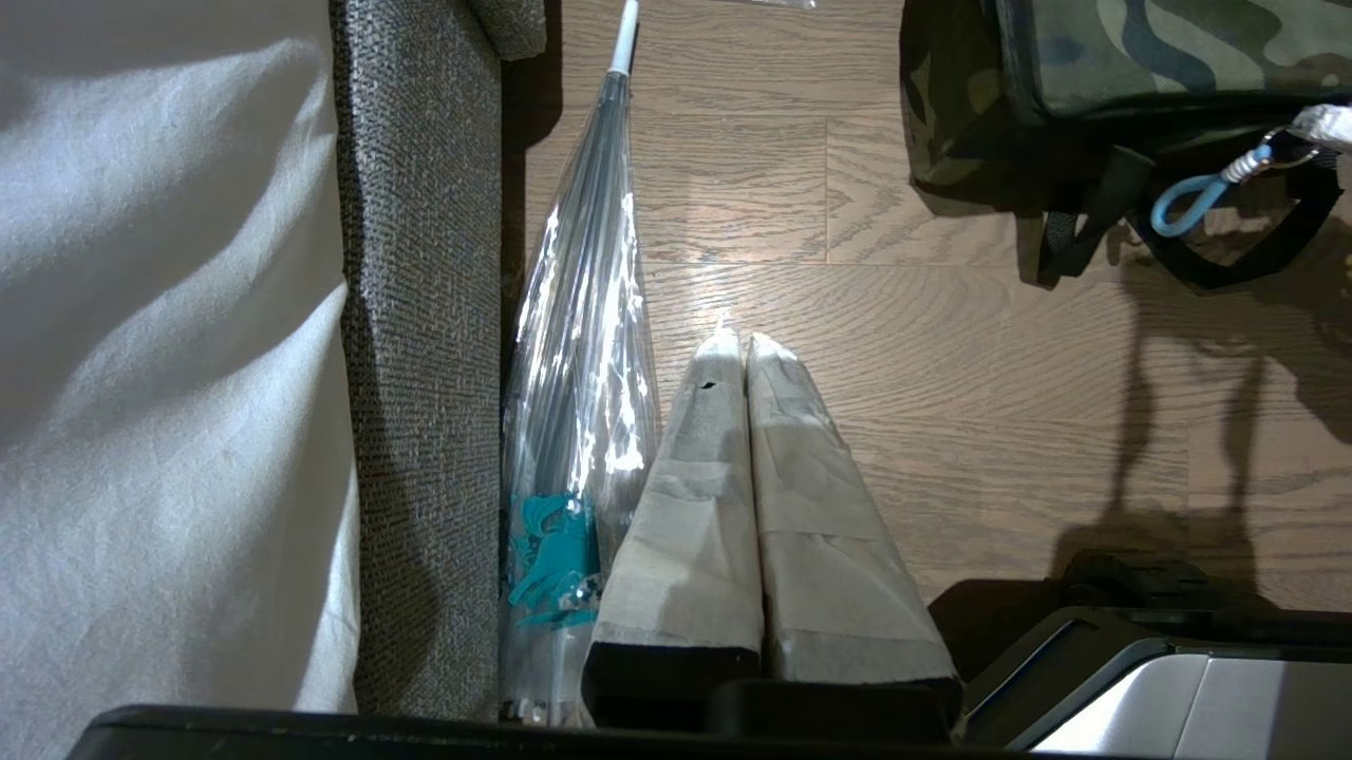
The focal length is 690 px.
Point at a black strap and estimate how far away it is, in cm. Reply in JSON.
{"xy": [1068, 249], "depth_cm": 54.3}
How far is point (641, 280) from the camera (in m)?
0.59
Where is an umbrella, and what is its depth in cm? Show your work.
Pixel: (579, 404)
Edge pixels: (513, 361), (650, 363)
Span in pixels = √((650 - 513)² + (363 - 361)²) = 137 px
Actual span ≈ 11.1 cm
Distance = focal length × actual span / span in pixels = 690 × 11.1 / 137 = 55.9 cm
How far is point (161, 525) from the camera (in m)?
0.17
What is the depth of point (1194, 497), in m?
0.58
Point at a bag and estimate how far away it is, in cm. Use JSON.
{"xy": [1082, 98], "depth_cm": 41.6}
